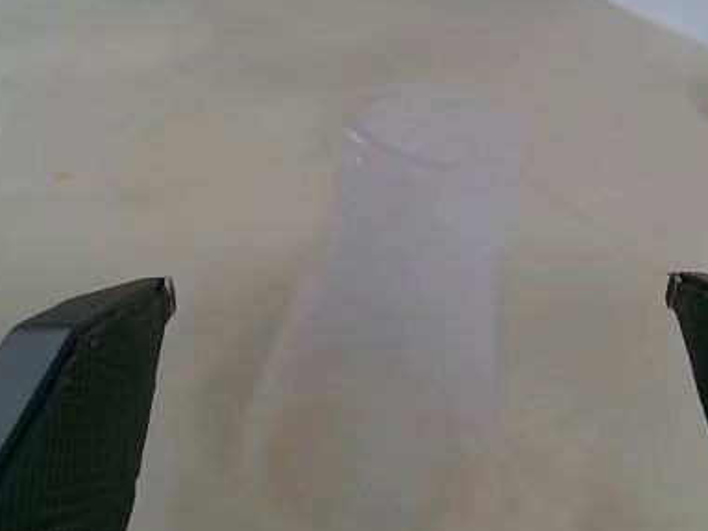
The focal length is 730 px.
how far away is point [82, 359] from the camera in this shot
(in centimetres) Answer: 7.5cm
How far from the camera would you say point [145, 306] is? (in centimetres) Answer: 9.4cm
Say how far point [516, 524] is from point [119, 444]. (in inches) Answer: 7.7in
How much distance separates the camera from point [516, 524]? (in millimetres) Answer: 247mm
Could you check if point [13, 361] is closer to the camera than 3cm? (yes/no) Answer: No
